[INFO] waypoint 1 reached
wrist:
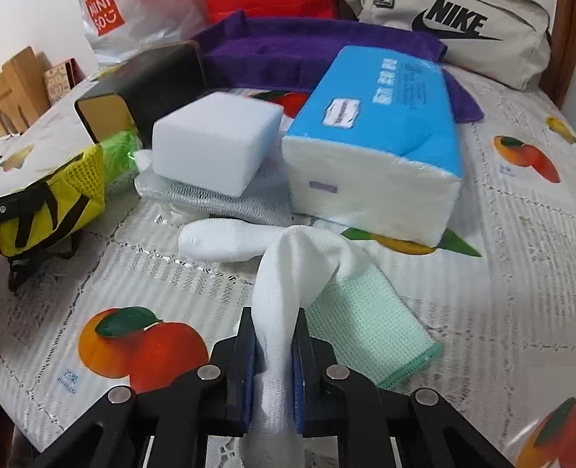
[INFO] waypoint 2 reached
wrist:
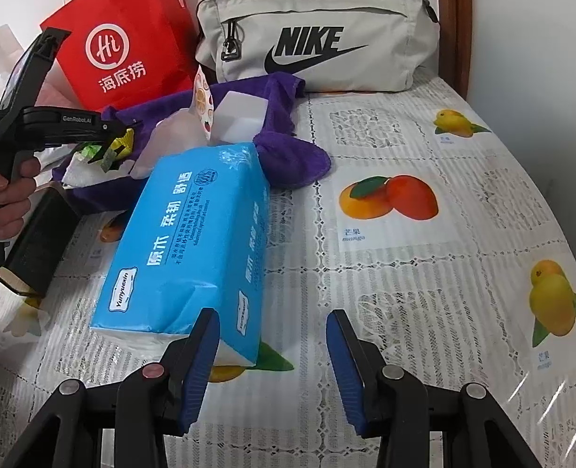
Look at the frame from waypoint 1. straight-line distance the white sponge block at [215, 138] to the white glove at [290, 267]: 0.066 meters
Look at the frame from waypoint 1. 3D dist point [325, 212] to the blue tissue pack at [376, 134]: 0.054 meters
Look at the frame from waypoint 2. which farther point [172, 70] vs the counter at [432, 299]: point [172, 70]
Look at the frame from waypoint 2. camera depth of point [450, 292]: 0.169 meters
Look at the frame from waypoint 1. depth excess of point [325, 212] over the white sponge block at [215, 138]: 0.037 meters
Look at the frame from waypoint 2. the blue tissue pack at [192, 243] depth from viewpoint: 0.153 meters
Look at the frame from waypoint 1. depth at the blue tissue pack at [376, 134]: 0.122 meters
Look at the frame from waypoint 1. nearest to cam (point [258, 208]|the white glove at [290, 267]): the white glove at [290, 267]
